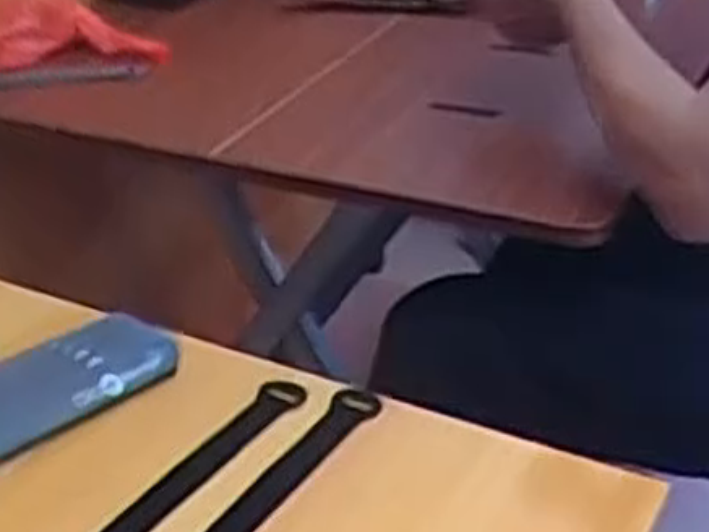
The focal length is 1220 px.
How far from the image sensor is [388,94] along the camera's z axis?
3.159ft

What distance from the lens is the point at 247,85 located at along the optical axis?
116.7cm

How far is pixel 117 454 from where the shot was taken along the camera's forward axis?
60.8 centimetres

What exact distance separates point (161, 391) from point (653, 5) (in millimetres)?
950

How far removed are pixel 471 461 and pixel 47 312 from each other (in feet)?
0.933

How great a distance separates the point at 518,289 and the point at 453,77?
8.19 inches

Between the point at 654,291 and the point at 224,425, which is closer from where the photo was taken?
the point at 224,425

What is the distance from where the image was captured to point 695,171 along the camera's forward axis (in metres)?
0.727

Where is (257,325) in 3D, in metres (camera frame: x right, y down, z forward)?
(-0.086, 0.052, 1.072)

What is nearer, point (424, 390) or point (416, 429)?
point (416, 429)

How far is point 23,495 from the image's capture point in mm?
576

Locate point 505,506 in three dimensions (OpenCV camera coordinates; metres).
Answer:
(0.074, 0.119, 0.596)

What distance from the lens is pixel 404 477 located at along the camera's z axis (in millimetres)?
606

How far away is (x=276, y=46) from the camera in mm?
1155

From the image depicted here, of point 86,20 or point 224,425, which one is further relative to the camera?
point 86,20

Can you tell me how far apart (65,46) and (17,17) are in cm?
4.5

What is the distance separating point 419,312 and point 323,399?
0.237 meters

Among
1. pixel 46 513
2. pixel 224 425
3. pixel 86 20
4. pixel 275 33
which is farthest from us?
pixel 275 33

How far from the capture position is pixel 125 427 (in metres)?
0.629

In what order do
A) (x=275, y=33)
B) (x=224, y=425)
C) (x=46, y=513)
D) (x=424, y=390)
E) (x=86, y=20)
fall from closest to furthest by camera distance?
(x=46, y=513) < (x=224, y=425) < (x=424, y=390) < (x=86, y=20) < (x=275, y=33)

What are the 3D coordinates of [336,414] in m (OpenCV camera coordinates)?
(-0.010, 0.079, 0.648)

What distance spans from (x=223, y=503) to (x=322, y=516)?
0.048 meters

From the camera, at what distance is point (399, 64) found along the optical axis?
1012 millimetres
